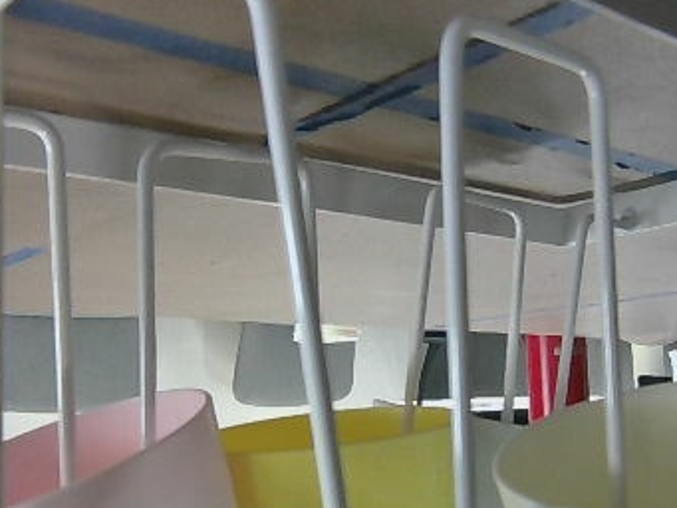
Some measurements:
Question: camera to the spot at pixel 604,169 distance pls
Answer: about 178 mm

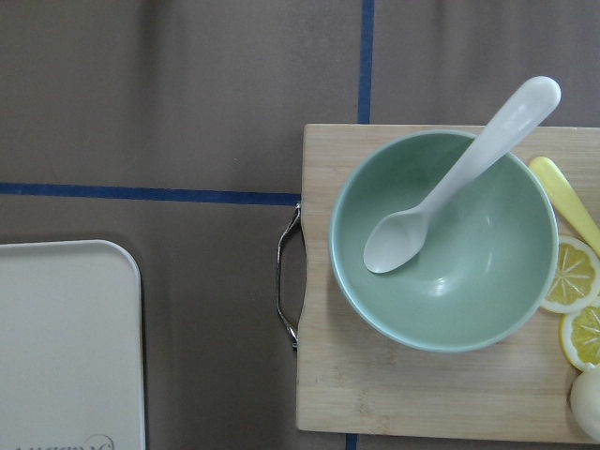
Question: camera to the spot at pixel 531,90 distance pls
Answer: about 238 mm

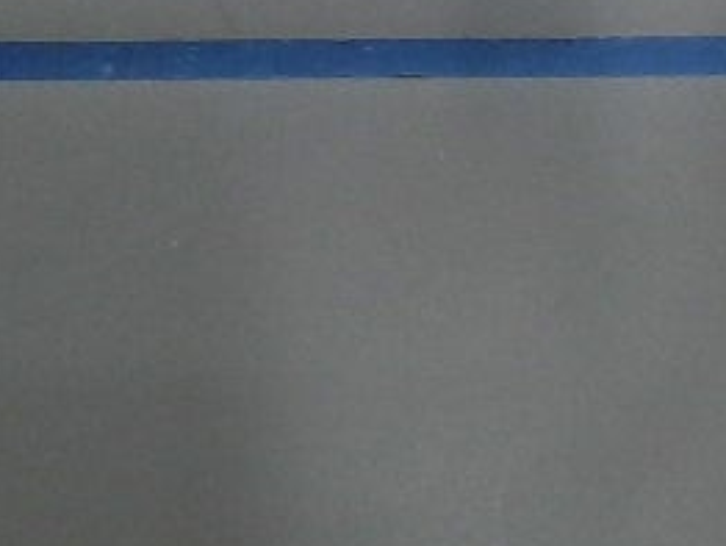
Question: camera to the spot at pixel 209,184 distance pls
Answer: about 328 mm

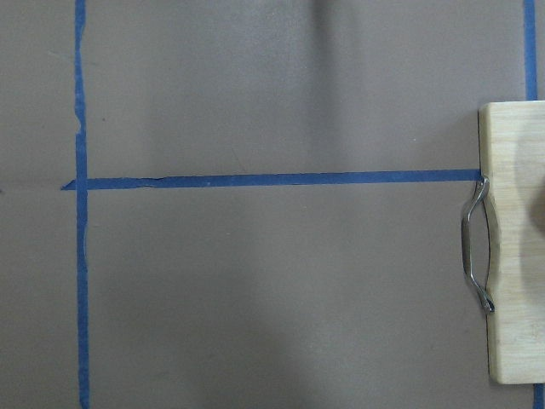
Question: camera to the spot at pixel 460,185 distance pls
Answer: about 349 mm

